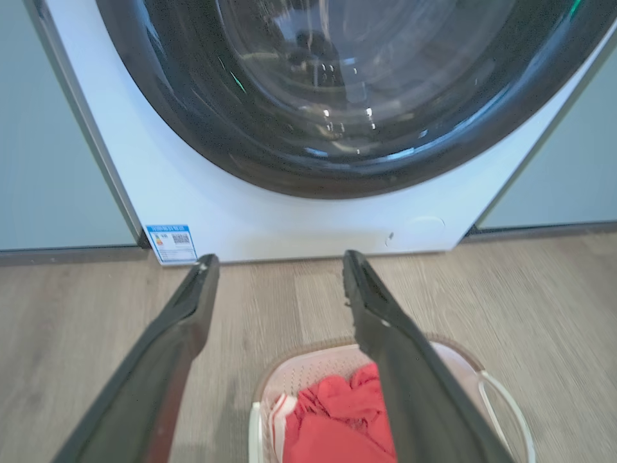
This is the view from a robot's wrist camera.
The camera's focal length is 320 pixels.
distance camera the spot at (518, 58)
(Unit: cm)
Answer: Approx. 33.7cm
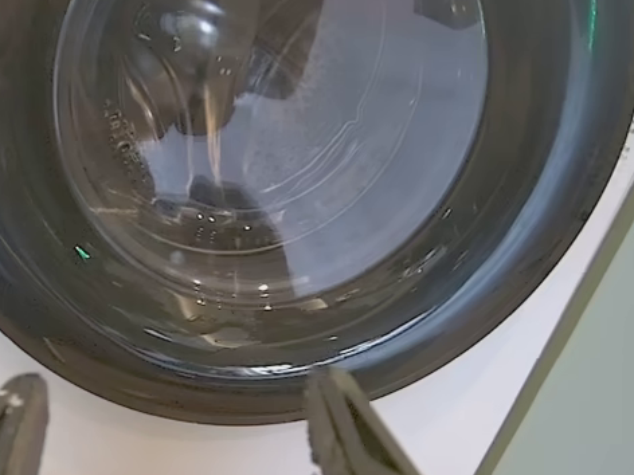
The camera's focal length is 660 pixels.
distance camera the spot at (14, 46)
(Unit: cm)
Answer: Approx. 38.7cm
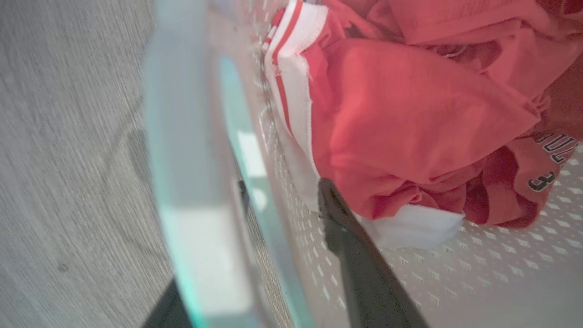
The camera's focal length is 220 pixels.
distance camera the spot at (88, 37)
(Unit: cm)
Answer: Approx. 16.6cm
